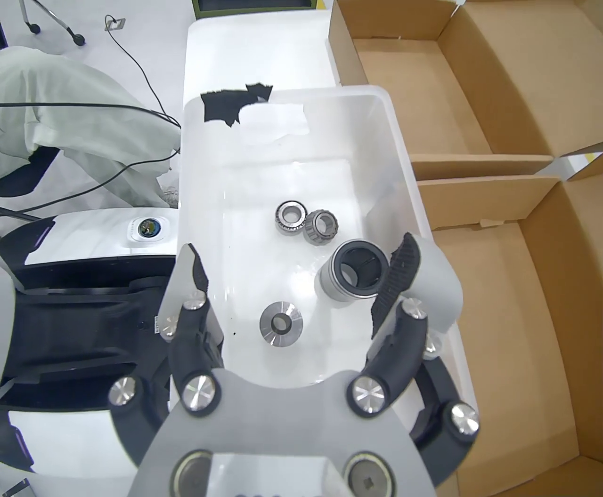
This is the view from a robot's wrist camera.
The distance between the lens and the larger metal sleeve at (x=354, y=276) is 24.0cm.
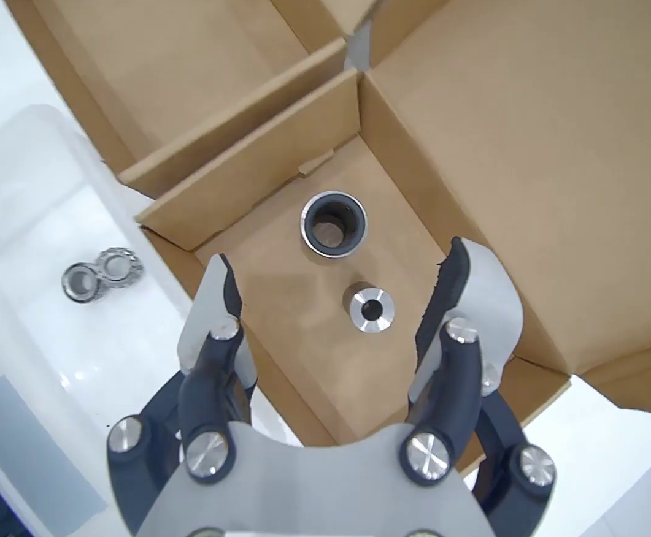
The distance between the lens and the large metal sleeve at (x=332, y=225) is 28.8cm.
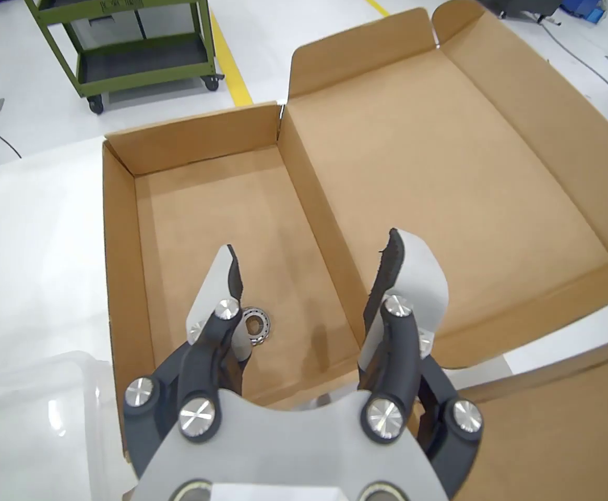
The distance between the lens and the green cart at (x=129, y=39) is 124.1cm.
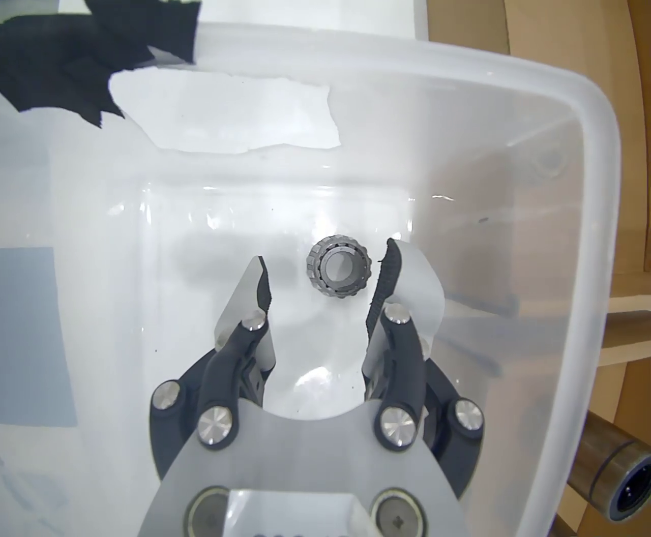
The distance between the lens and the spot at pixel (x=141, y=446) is 15.6cm.
